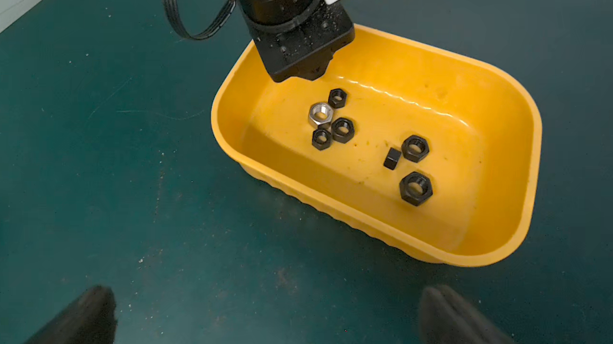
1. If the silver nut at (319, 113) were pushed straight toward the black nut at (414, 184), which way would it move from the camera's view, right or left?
right
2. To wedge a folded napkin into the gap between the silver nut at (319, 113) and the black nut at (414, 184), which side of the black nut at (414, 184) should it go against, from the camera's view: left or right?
left
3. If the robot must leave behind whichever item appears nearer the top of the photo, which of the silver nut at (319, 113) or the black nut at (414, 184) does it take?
the black nut
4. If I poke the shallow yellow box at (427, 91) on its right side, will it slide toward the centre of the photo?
yes
